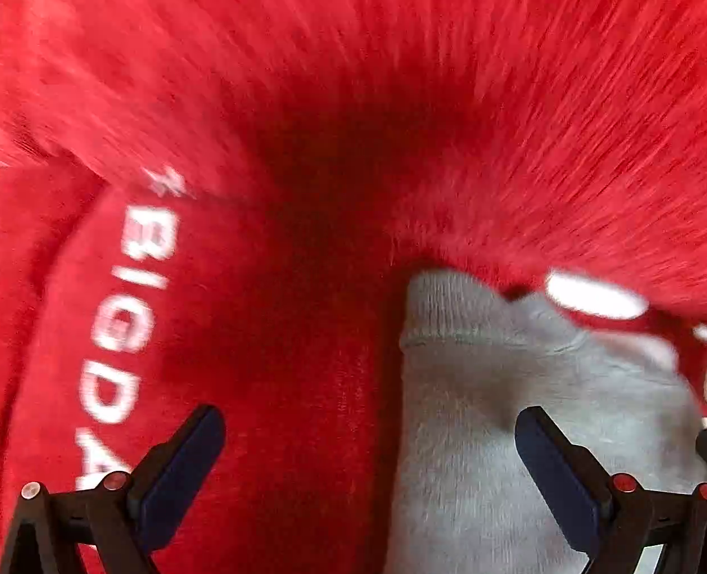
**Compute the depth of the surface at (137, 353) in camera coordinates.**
148mm

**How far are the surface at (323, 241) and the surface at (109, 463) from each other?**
158mm

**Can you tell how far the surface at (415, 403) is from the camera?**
133mm

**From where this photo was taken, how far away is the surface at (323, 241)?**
171mm

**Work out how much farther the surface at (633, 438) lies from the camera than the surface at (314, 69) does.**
41mm

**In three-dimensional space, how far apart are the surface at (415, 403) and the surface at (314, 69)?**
123mm

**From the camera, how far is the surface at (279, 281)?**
164mm

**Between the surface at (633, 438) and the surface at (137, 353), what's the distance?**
255mm

